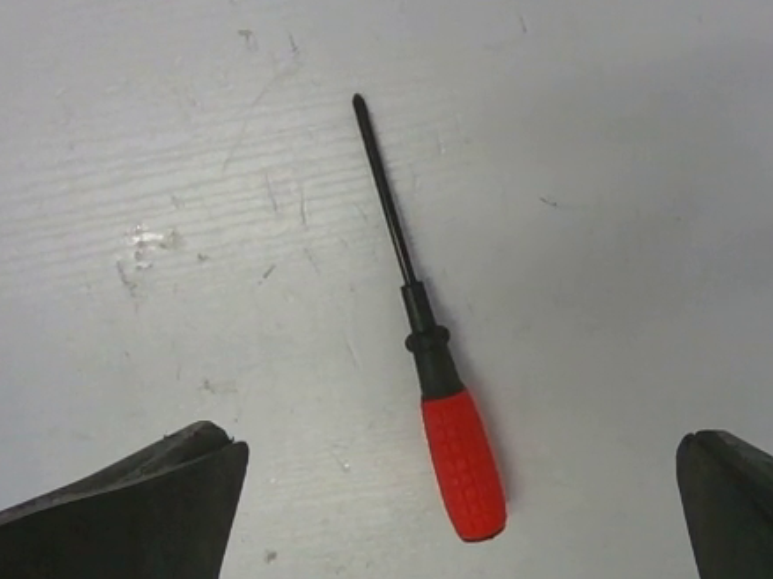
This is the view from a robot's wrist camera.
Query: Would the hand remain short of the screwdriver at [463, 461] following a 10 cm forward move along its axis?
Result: no
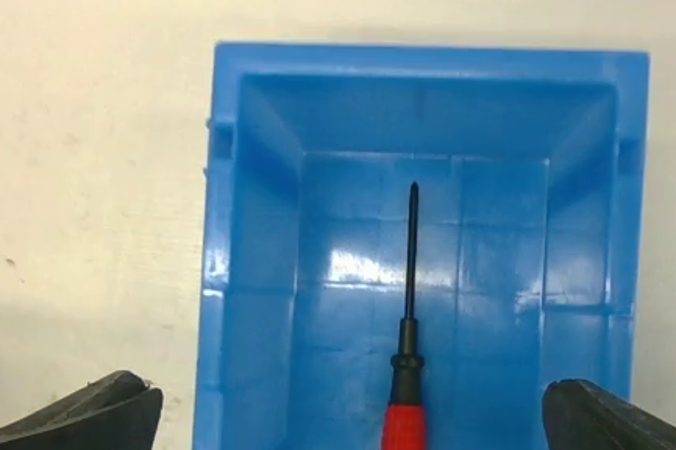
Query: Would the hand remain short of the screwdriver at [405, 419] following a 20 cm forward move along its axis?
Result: no
